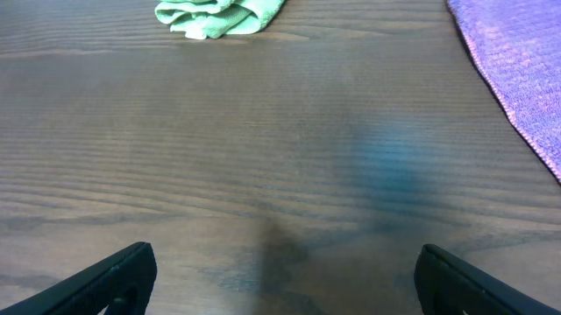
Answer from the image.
[request] What's the straight-line gap from fingertip to the green cloth at [211, 18], in cm?
[reply] 26.5 cm
[request] Please report the left/right offset of the purple cloth at [509, 27] from the gripper. Measure in cm.
[reply] right: 19.8 cm
[request] To point directly at the purple cloth at [509, 27], which way does the arm need to shift in the wrist camera view, upward or downward?
[reply] up
[request] Let me know the depth of the purple cloth at [509, 27]. Measure in cm.
[reply] 24.5 cm
